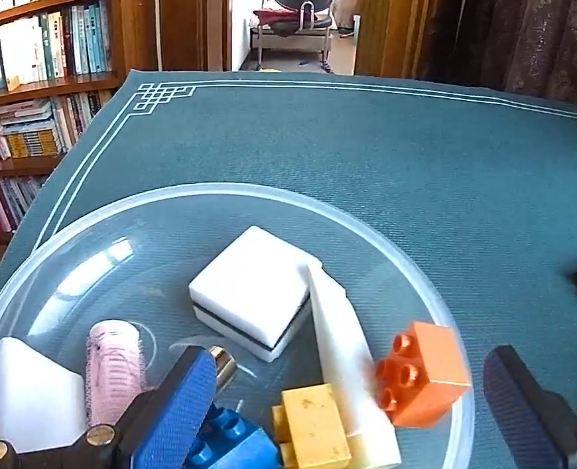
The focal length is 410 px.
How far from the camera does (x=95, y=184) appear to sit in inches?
11.83

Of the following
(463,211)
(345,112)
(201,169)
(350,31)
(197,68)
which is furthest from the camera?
(350,31)

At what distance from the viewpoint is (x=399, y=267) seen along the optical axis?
7.56 inches

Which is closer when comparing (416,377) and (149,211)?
(416,377)

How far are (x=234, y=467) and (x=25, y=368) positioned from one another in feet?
0.291

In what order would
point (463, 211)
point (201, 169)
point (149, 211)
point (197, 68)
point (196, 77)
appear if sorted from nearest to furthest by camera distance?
point (149, 211)
point (463, 211)
point (201, 169)
point (196, 77)
point (197, 68)

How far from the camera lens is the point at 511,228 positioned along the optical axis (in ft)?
0.868

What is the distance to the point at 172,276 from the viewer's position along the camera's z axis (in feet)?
0.732

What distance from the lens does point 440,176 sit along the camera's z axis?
0.313m

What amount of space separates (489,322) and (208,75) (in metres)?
0.418

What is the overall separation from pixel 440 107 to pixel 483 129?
59 millimetres

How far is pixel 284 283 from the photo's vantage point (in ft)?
0.619

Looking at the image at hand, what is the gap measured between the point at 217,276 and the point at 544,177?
1.011ft

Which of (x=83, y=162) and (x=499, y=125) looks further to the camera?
(x=499, y=125)

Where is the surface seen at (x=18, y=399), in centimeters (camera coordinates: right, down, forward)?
(-10.0, 5.7, 11.5)

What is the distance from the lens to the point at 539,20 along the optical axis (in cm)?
49.6

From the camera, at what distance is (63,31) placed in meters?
0.908

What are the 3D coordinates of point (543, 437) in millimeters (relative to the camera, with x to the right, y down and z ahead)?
(51, 43, 64)

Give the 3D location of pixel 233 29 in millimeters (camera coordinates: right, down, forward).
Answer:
(-390, -1315, 2384)

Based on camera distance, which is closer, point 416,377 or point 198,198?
point 416,377

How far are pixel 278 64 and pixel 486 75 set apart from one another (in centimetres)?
243.1

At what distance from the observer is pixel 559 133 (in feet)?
1.309

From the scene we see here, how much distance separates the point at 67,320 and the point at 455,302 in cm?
21.6
